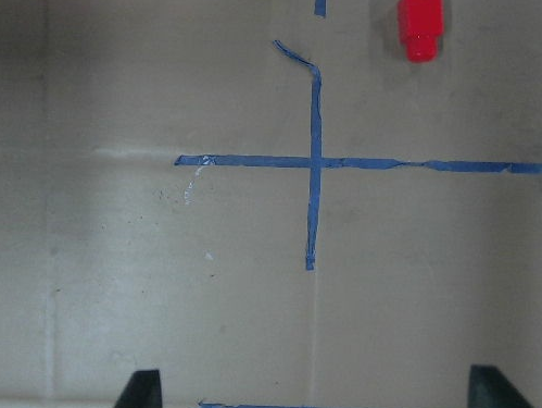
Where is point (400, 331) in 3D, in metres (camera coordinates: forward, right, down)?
(0.483, 0.123, 0.121)

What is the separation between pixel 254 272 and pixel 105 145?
7.23 inches

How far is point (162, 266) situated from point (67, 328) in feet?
0.361

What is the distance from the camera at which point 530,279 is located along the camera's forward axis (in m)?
0.477

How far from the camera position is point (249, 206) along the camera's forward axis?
0.475 m

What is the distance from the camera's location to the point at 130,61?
46.6cm

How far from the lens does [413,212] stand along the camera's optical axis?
1.552 feet

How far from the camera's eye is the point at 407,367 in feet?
1.593

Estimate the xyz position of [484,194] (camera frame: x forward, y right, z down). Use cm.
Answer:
(47.1, 20.0, -0.9)

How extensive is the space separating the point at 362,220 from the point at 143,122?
0.224 metres

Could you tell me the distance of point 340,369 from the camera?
0.487 m

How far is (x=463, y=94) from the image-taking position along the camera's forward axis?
18.23 inches

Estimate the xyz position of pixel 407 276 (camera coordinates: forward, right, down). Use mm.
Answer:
(478, 130, 69)

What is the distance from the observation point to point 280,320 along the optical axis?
484 mm

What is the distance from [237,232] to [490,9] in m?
0.310

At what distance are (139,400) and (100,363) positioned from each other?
0.401 meters

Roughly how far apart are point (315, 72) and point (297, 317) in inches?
9.07

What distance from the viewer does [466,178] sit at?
47.0 centimetres
